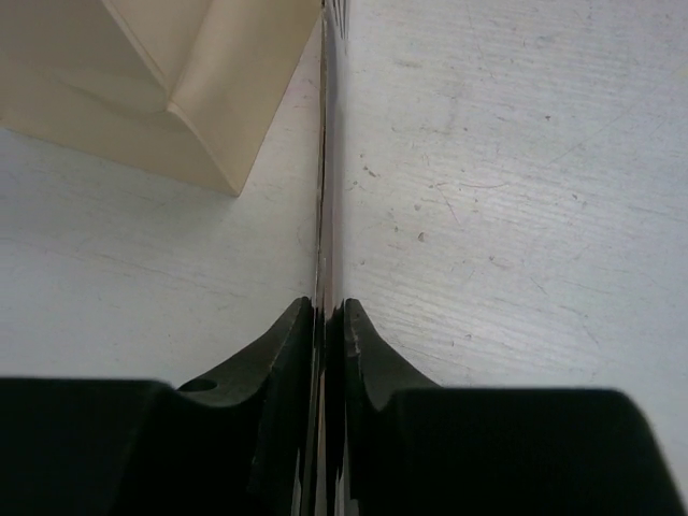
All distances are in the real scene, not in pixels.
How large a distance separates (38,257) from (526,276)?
19.2 cm

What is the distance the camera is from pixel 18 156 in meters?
0.184

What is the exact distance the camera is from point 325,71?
0.600 feet

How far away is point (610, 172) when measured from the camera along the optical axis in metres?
0.160

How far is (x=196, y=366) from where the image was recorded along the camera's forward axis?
0.152m

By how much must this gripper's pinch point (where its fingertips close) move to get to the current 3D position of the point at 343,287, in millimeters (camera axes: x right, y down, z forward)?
(6, -8, 6)

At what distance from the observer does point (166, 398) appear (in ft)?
0.123

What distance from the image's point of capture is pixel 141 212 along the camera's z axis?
0.563ft

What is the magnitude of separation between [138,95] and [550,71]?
15.9cm

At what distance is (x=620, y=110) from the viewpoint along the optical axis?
0.166 metres

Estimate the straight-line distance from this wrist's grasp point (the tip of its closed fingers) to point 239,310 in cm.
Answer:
3.4

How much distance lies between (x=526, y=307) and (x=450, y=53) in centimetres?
11.3

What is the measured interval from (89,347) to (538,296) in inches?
6.56

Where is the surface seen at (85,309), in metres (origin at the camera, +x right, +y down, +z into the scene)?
(-0.101, 0.017, 0.162)

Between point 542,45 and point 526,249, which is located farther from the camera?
point 542,45

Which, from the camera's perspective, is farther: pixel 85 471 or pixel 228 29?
pixel 228 29

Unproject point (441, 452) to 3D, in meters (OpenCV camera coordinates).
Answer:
(0.007, 0.014, 0.031)

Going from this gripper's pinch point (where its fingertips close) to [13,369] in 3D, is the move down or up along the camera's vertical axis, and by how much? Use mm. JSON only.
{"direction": "down", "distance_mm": 23}

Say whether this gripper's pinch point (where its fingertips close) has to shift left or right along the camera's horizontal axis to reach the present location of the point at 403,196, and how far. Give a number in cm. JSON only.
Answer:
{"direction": "right", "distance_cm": 2.9}

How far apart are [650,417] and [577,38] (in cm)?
15.2

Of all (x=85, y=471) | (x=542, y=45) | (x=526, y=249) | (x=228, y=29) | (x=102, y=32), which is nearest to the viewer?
(x=85, y=471)

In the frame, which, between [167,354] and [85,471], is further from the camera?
[167,354]

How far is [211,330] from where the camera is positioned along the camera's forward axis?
0.156 m

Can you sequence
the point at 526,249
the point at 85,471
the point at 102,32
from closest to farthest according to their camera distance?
the point at 85,471 < the point at 102,32 < the point at 526,249

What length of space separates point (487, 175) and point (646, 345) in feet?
0.266

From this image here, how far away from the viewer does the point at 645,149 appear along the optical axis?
16.1 cm

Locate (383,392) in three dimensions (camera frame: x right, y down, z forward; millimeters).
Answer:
(7, 22, 73)
